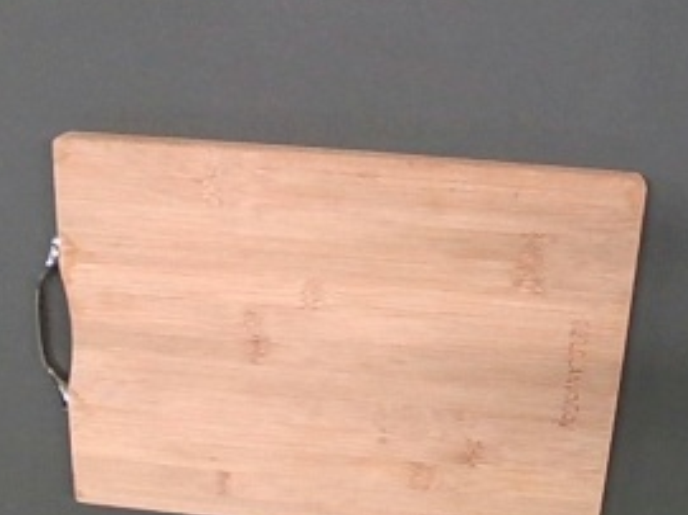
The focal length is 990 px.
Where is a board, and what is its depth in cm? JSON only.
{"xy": [326, 338], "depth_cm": 57.4}
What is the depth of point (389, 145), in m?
0.546
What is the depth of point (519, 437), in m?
0.585
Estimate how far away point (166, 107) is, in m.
0.550
